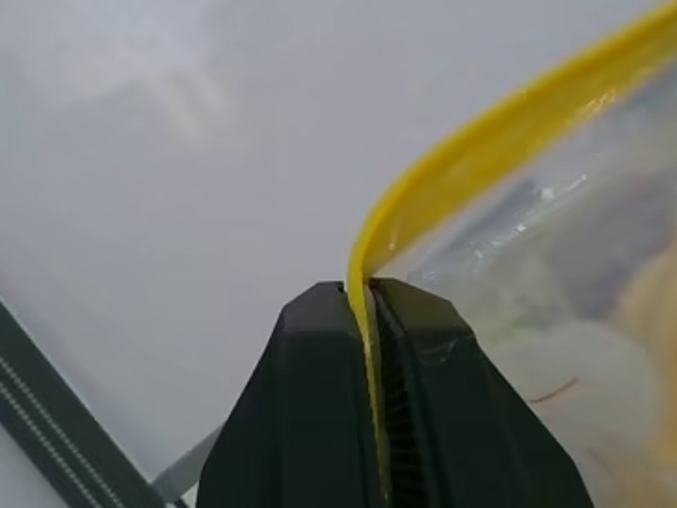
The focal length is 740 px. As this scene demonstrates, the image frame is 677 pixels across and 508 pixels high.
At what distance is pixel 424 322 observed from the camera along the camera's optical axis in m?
0.082

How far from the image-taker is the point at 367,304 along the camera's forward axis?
93mm

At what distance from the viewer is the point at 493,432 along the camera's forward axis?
0.069 metres

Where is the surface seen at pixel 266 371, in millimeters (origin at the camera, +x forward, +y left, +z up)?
(80, 8, -13)

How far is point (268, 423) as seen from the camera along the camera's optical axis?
7.1 centimetres

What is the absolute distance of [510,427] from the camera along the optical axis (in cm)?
7.1

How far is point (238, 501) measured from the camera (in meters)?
0.067

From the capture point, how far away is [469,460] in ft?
0.218

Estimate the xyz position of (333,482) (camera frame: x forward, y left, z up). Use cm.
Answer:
(6.4, 0.0, -2.0)

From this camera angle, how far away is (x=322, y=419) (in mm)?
69

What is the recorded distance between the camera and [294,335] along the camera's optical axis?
0.080m
